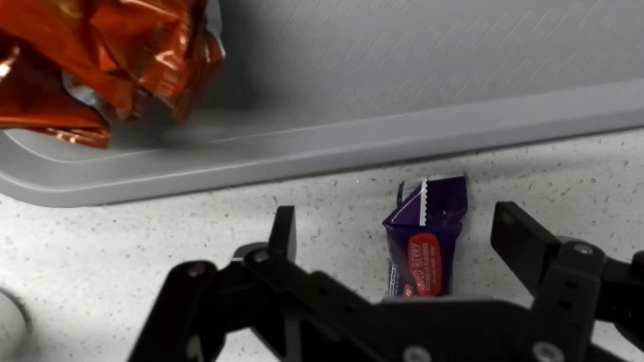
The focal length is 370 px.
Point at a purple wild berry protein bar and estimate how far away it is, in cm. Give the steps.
Location: (423, 225)
Opposite edges: (387, 237), (459, 235)
Size in the image = sqrt((459 - 387)^2 + (237 - 235)^2) = 72 px
Actual size ≈ 3.9 cm
Distance = focal length * actual size / size in the image = 370 * 3.9 / 72 = 20.0 cm
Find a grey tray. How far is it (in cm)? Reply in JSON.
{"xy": [368, 82], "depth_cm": 18.8}
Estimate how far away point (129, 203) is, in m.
0.209
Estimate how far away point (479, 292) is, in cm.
23.4
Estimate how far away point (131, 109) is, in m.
0.150
